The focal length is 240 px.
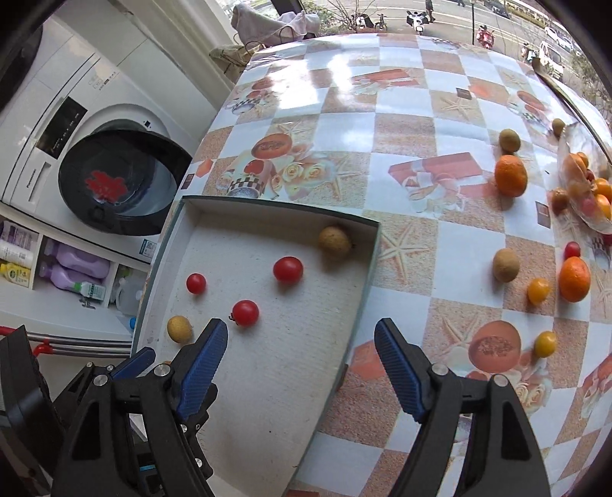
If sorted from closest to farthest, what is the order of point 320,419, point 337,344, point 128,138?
point 320,419 < point 337,344 < point 128,138

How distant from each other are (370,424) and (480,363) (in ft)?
0.32

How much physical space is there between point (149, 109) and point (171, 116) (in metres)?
0.13

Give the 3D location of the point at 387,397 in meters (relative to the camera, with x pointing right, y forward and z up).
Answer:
(0.065, 0.146, -0.102)

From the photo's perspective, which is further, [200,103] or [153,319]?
[200,103]

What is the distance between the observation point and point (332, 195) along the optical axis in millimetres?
206

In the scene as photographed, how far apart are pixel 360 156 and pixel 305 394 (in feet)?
0.71

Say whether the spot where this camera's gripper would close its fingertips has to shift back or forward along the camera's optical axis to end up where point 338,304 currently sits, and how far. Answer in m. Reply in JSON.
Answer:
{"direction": "forward", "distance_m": 0.047}

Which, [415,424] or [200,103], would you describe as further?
[200,103]

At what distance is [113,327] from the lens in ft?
1.96

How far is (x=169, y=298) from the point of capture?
24.0 cm

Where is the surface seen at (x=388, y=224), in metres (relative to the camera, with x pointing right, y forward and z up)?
(0.072, 0.182, 0.030)

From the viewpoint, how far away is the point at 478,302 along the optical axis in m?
0.14

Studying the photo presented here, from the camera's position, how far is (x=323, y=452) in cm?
14.7

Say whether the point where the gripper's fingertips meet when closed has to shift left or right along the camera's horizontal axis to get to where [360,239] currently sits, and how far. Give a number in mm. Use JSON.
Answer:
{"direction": "right", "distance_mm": 45}

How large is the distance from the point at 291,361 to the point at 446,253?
5.87 inches

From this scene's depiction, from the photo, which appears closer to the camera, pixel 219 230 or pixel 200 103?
pixel 219 230

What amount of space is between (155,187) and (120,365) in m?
0.81

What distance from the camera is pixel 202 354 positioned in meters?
0.08

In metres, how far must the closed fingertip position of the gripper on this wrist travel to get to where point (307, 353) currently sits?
0.06

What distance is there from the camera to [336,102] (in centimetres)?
23.9

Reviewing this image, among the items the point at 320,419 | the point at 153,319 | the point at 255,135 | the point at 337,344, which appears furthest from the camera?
the point at 255,135

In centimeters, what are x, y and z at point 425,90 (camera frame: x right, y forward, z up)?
(15.5, 20.2, 21.1)

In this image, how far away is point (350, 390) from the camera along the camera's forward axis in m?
0.16

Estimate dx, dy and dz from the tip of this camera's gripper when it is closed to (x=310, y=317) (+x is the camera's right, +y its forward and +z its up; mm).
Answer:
(7, 51, -7)

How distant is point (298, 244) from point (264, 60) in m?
0.41

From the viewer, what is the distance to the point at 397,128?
20.1 centimetres
